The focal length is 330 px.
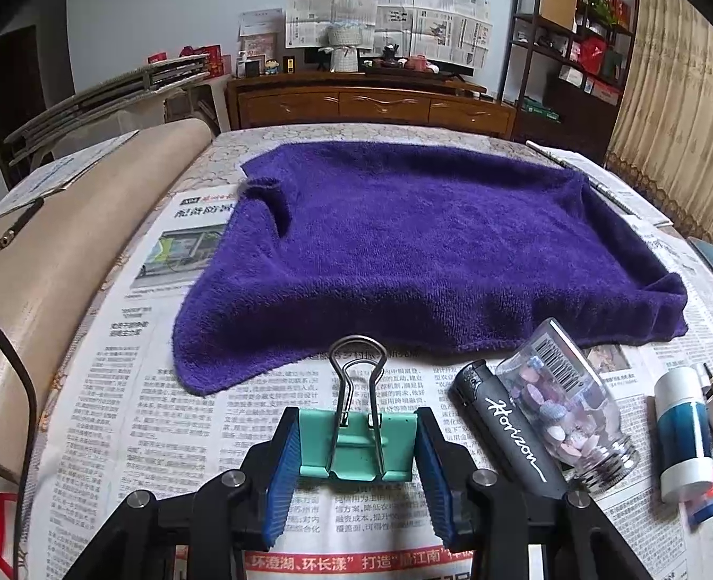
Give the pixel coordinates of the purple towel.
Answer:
(416, 246)

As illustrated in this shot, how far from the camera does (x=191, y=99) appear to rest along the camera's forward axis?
1.533 meters

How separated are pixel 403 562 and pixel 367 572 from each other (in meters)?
0.014

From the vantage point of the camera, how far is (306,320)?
143mm

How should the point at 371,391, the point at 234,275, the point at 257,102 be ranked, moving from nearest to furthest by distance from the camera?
1. the point at 371,391
2. the point at 234,275
3. the point at 257,102

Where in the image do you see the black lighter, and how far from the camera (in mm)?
(509, 435), 115 mm

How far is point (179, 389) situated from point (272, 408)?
49 millimetres

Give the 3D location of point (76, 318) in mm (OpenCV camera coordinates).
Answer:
(-192, 11, 163)

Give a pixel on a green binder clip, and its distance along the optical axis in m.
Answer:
(358, 451), 0.103 m

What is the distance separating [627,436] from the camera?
0.309ft

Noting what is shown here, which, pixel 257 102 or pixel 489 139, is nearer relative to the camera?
pixel 489 139

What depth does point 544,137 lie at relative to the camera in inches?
77.77

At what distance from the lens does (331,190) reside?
271mm

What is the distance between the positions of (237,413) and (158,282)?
121 millimetres

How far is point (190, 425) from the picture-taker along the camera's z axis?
12.3 centimetres

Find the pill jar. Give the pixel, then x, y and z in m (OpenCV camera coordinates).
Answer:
(567, 408), at (0.090, 0.047, 0.110)

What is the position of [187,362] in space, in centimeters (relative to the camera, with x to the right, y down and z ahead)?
(-8.0, 3.2, 13.7)

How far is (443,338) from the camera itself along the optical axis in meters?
0.146

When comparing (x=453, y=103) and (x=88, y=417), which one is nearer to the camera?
(x=88, y=417)

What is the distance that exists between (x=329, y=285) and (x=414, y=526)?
10.4 centimetres

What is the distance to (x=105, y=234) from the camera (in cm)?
20.4
